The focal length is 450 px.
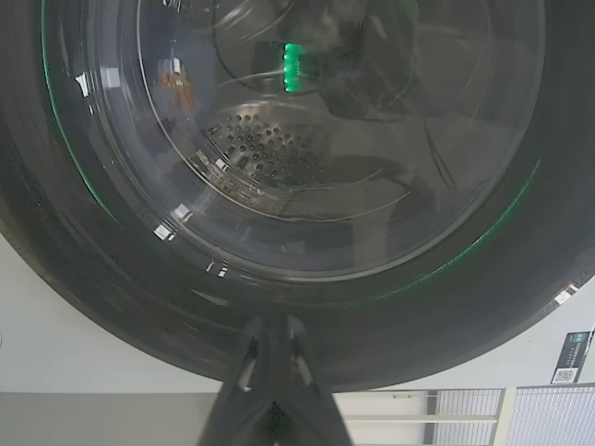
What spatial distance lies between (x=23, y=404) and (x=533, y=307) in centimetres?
64.2

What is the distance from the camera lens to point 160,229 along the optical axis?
1.091ft

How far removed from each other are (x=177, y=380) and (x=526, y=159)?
370mm

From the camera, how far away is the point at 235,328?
34.5 cm

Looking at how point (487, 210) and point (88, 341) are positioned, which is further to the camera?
point (88, 341)

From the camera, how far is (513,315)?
0.323 meters

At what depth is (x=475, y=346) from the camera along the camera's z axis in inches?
12.92

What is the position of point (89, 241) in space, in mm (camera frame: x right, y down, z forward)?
(-148, 14, 316)

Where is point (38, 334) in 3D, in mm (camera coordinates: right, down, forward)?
(-255, 111, 429)

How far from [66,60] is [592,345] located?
0.460 m

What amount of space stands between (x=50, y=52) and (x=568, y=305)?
416 mm

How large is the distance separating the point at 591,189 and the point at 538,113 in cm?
5.9

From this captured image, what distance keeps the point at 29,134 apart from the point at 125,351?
24.1cm

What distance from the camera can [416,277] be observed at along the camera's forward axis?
13.23 inches

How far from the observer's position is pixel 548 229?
0.999ft

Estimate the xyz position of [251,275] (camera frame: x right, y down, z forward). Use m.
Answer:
(-0.035, 0.041, 0.342)

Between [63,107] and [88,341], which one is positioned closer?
[63,107]

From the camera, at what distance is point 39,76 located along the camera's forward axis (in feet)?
0.873

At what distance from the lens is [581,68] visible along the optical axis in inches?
10.51

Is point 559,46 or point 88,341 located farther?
point 88,341

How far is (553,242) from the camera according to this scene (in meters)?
0.306
